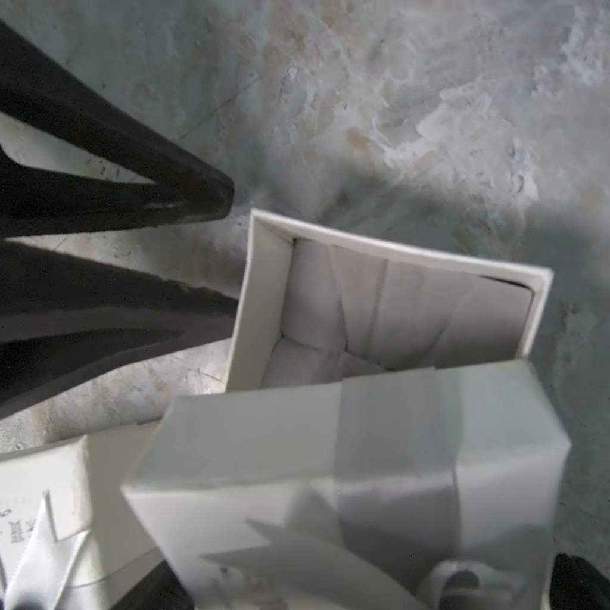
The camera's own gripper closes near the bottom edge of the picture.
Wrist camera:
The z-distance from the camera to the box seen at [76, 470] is 4.5 inches.
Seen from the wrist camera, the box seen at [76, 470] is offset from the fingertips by 3.2 inches to the left.
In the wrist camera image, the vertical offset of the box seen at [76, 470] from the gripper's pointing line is 0.4 inches up.
